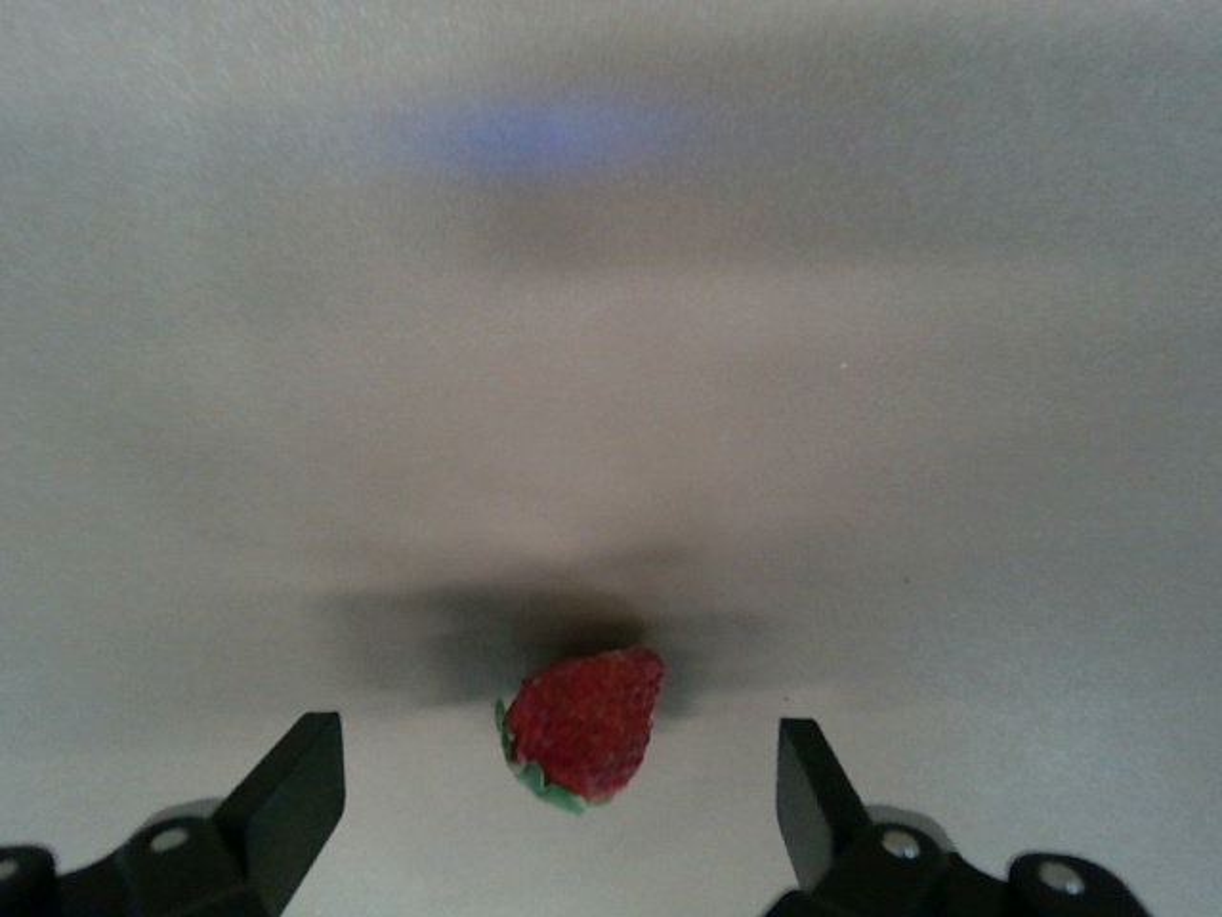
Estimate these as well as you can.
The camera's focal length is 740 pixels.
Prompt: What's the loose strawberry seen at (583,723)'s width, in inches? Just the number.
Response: 1.2

